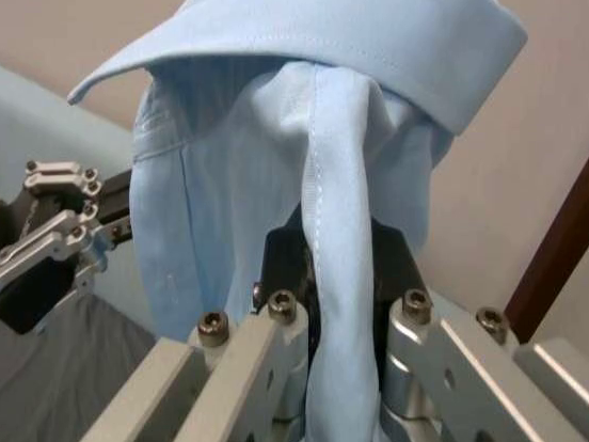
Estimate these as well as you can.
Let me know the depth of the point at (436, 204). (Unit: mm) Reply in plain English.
The z-distance from the camera to the point at (436, 204) is 680 millimeters.
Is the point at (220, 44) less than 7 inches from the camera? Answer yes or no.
yes
